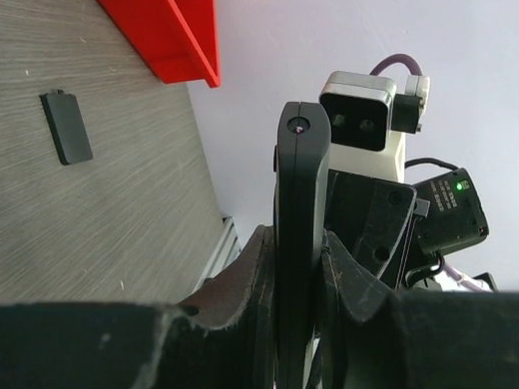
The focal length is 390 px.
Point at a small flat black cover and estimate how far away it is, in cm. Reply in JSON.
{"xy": [67, 128], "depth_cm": 31.5}
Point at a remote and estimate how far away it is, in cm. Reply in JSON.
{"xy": [302, 189], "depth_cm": 9.6}
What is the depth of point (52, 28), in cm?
32.3
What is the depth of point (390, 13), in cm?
66.5
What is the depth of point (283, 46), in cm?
68.1
